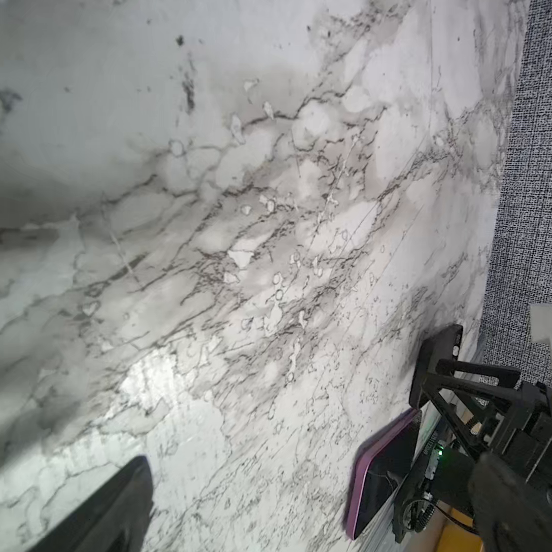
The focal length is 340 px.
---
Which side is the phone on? right
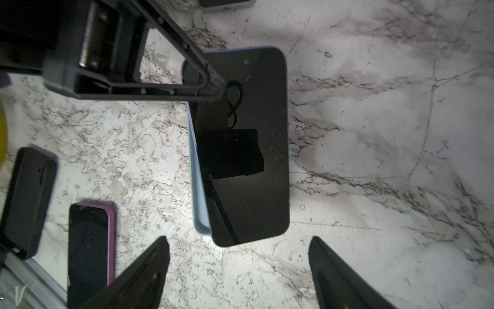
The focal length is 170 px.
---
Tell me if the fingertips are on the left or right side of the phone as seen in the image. right
